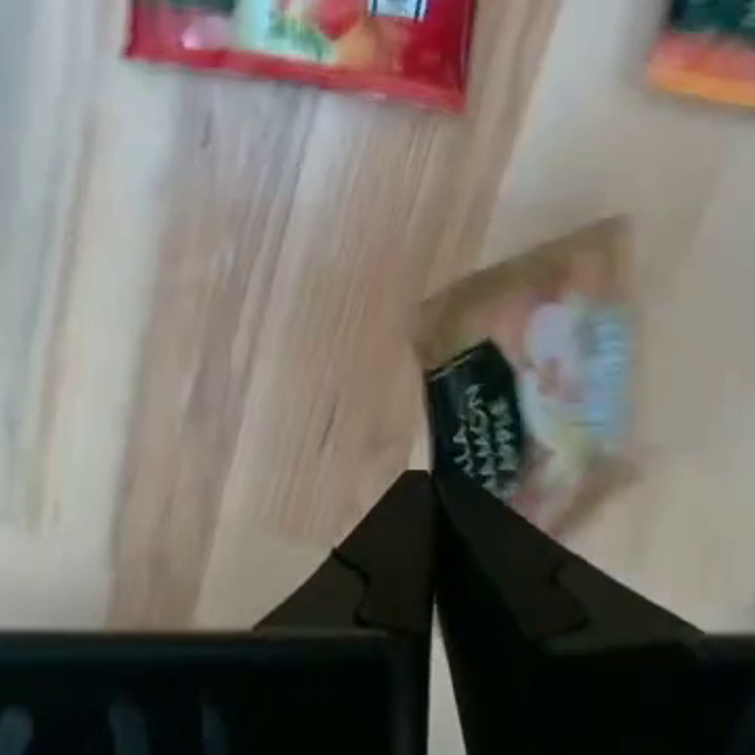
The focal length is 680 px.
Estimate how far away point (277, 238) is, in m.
0.167
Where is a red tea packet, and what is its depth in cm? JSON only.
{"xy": [384, 49], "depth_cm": 14.8}
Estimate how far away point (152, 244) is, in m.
0.170
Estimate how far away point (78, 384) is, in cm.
18.4
